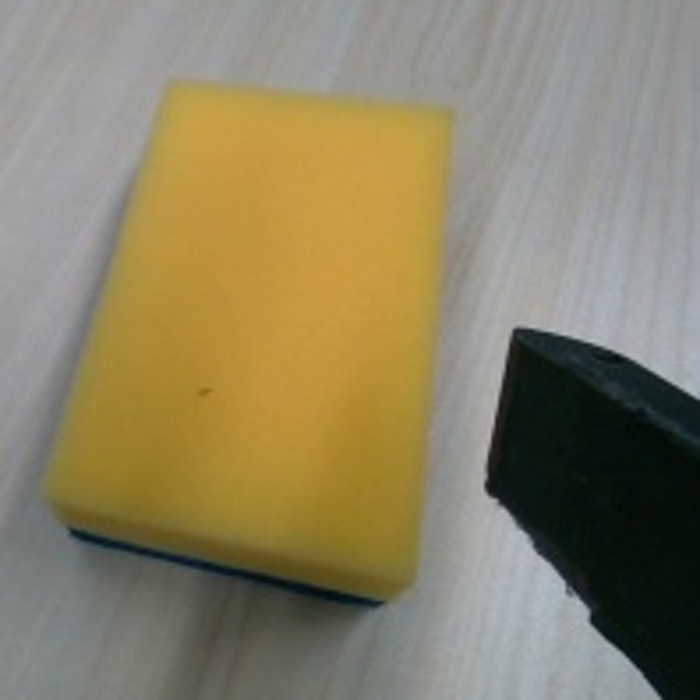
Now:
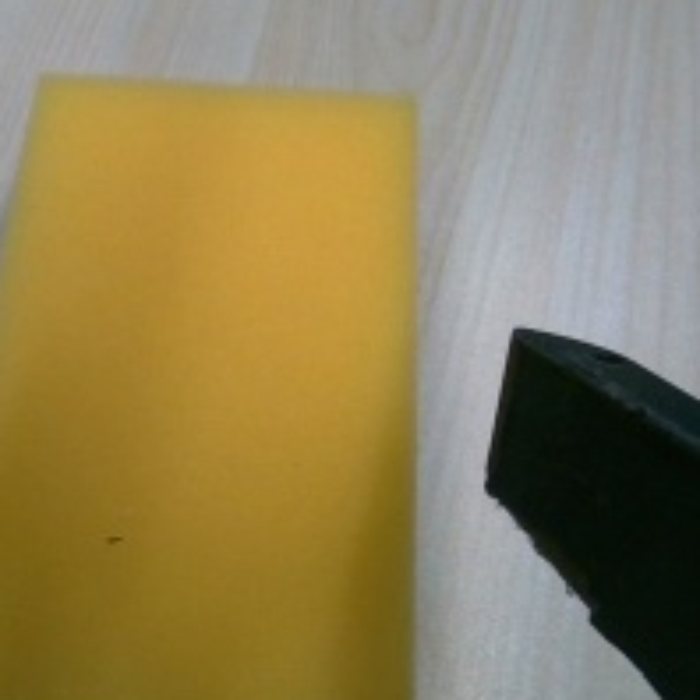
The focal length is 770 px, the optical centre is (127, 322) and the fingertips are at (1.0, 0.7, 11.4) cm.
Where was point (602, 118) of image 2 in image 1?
[614, 150]
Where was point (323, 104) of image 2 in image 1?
[382, 111]
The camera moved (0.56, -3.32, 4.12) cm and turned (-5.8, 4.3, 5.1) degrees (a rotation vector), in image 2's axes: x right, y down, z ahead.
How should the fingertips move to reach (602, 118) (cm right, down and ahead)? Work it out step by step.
In image 1: (614, 150)
Lens distortion: small
Without the rotation = (614, 150) rotated by (5.8, -4.3, -5.1) degrees = (530, 35)
Shift in y = 35 - 118 = -83 px
Pixels from centre = 35 - 322 = -287 px
Depth = (focal length * move down - pixels from centre * move ahead) / shift = (770 * (-3.32) - (-287) * 4.12) / (-83) = (-2556.4 - (-1182.44)) / (-83) = -1373.96 / (-83) = 16.6 cm
Right of the camera = (x - centre x) * depth / focal length = (602 - 127) * 16.6 / 770 = 10.2 cm
Down from the camera = (y - centre y) * depth / focal length = (118 - 322) * 16.6 / 770 = -4.4 cm
From the fingertips = (right, down, depth) - fingertips = (10.2, -4.4, 16.6) - (1.0, 0.7, 11.4) = (9.2, -5.1, 5.2) cm
Is that point where the fingertips would close? no
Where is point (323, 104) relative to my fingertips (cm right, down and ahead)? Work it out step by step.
In image 1: (382, 111)
Lens distortion: small
Without the rotation = (382, 111) rotated by (5.8, -4.3, -5.1) degrees = (304, 10)
Shift in y = 10 - 104 = -94 px
Pixels from centre = 10 - 322 = -312 px
Depth = (focal length * move down - pixels from centre * move ahead) / shift = (770 * (-3.32) - (-312) * 4.12) / (-94) = (-2556.4 - (-1285.44)) / (-94) = -1270.96 / (-94) = 13.5 cm
Right of the camera = (x - centre x) * depth / focal length = (323 - 127) * 13.5 / 770 = 3.4 cm
Down from the camera = (y - centre y) * depth / focal length = (104 - 322) * 13.5 / 770 = -3.8 cm
From the fingertips = (right, down, depth) - fingertips = (3.4, -3.8, 13.5) - (1.0, 0.7, 11.4) = (2.4, -4.5, 2.1) cm
Is that point where the fingertips would close? no
